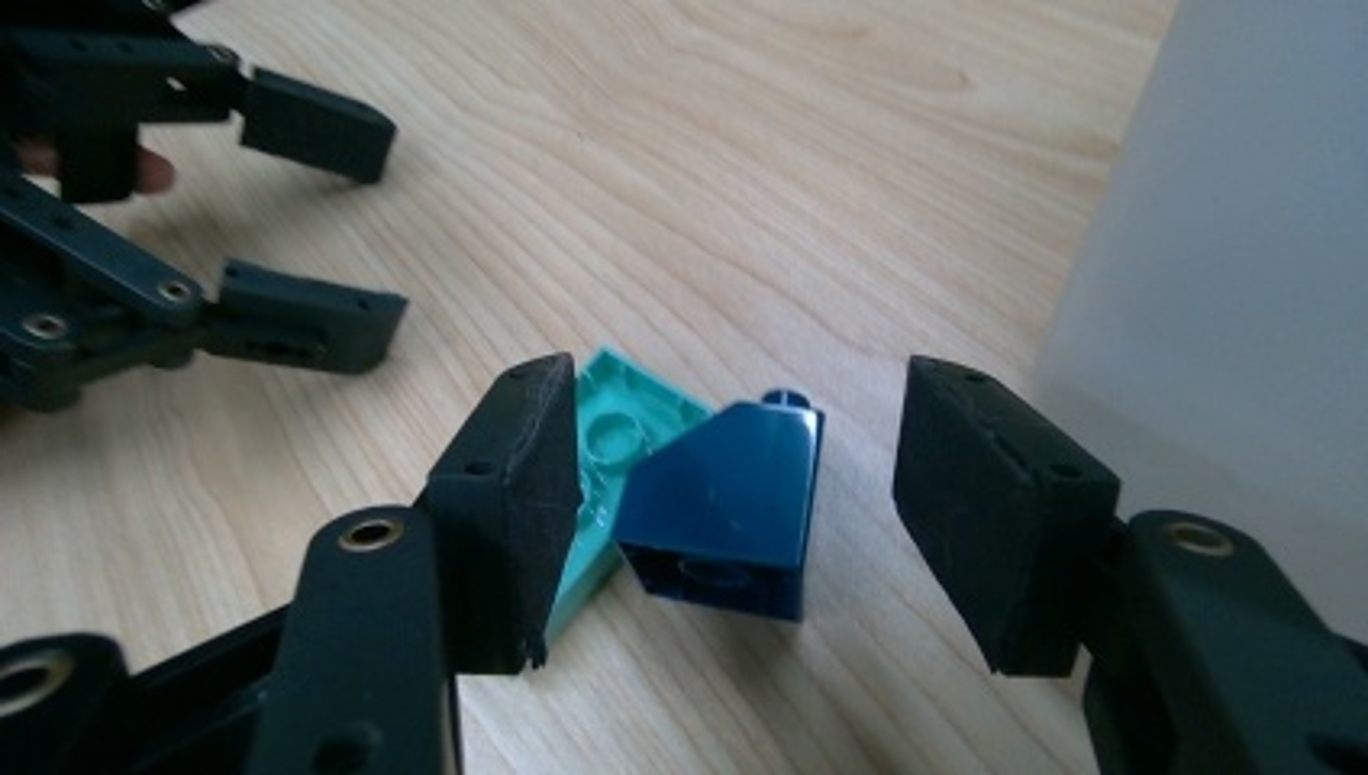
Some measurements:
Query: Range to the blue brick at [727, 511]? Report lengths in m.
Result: 0.114 metres
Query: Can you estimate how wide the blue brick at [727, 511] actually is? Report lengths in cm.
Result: 3.0 centimetres
